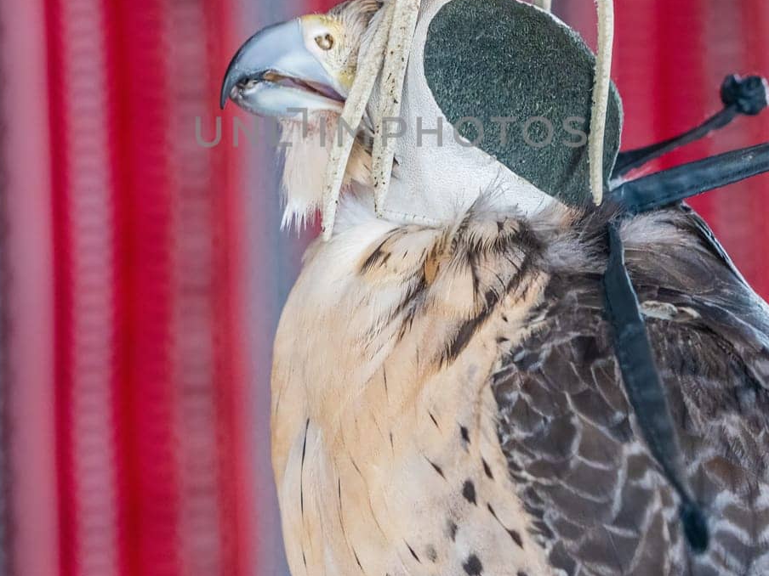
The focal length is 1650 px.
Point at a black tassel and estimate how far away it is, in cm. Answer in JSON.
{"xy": [648, 389], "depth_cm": 28.2}
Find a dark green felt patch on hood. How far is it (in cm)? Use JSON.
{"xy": [519, 88], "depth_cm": 30.5}
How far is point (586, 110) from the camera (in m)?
0.310
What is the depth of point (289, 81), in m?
0.323
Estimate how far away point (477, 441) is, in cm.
29.3
